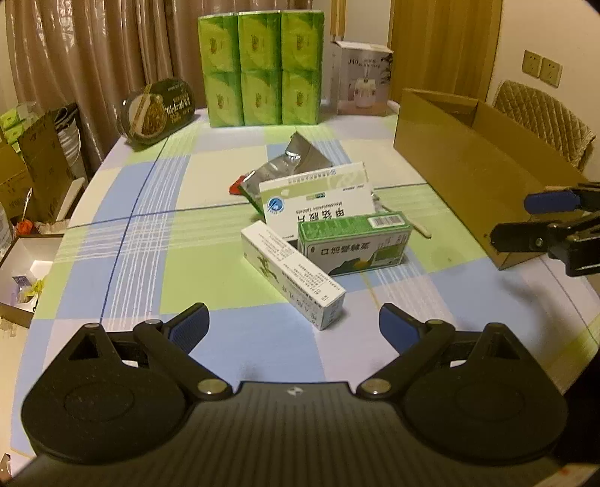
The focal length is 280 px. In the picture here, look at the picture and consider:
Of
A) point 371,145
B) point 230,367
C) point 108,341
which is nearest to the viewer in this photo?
point 108,341

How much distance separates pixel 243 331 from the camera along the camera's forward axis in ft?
0.80

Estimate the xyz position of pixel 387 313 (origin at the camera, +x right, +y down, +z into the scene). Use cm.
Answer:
(4.2, 3.4, 12.2)

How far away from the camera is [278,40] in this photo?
45.0cm

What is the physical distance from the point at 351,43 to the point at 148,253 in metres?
0.63

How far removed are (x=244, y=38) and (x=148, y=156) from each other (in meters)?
0.30

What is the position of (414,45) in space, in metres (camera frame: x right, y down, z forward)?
(0.367, -0.596, 0.652)

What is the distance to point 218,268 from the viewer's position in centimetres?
29.9

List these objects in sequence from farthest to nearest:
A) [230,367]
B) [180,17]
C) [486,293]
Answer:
[180,17] → [486,293] → [230,367]

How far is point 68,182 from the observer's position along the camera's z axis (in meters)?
1.01

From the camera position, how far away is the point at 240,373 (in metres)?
0.21

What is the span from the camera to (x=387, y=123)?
0.62 meters

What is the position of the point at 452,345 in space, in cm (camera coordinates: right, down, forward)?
(5.4, 3.7, 8.0)

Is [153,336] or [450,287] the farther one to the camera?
[450,287]

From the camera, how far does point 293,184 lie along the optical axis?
12.05 inches

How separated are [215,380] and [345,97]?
68.2 centimetres

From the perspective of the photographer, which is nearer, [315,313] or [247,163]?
[315,313]

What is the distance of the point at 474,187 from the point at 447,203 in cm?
7.2

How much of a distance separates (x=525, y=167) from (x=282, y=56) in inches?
20.67

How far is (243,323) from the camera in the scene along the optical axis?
0.25m

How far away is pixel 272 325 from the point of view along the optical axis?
250 millimetres

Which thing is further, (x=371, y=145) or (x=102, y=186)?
(x=371, y=145)

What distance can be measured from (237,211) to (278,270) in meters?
0.15
